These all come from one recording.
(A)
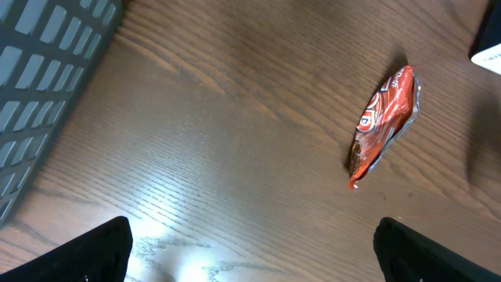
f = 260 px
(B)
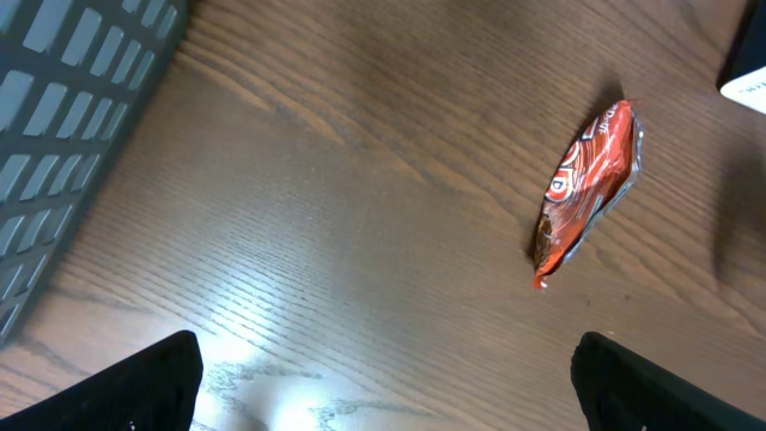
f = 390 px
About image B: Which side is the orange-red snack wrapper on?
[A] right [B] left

[A]

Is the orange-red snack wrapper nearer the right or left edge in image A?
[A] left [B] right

[B]

